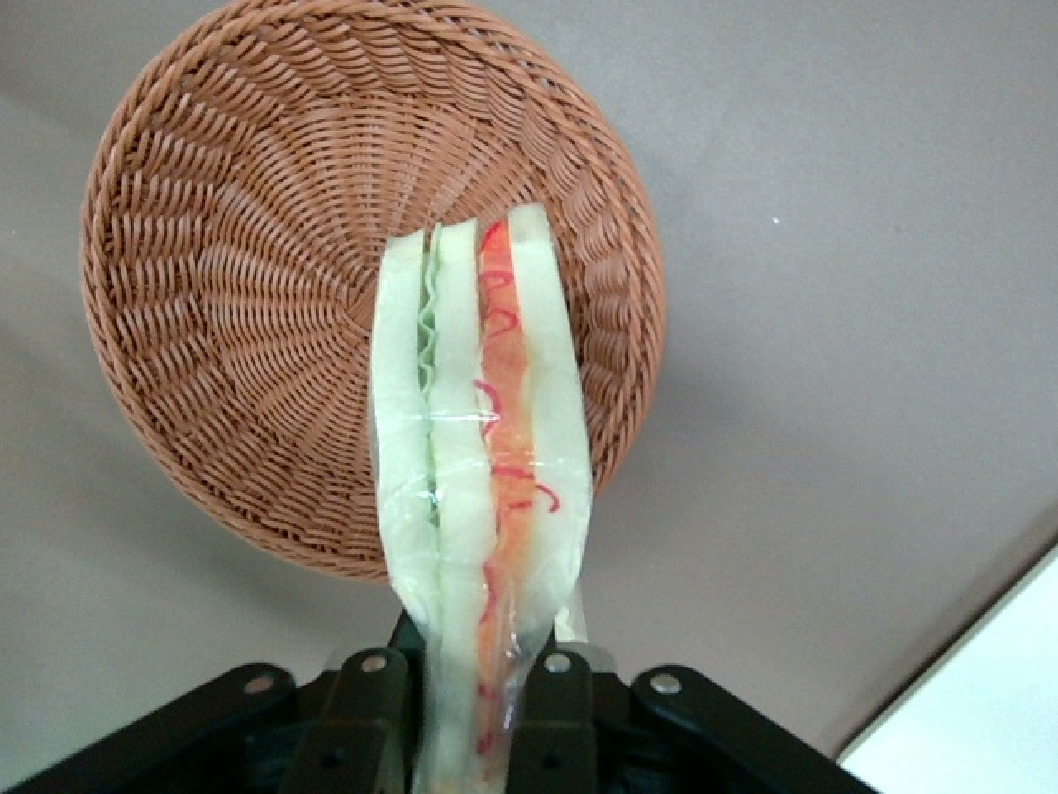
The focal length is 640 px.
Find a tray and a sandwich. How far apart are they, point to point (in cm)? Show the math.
Tray: at (982, 712), depth ≈ 40.3 cm
Sandwich: at (478, 445), depth ≈ 13.8 cm
Gap in the image plane ≈ 34.9 cm
Depth gap = 40.3 - 13.8 = 26.5 cm
Total distance = √(gap in the image plane² + depth gap²) = √(34.9² + 26.5²) = 43.8 cm
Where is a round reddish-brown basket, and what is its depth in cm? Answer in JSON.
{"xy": [250, 298], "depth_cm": 35.8}
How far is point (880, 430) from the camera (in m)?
0.360
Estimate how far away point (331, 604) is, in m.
0.432
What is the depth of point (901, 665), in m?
0.404
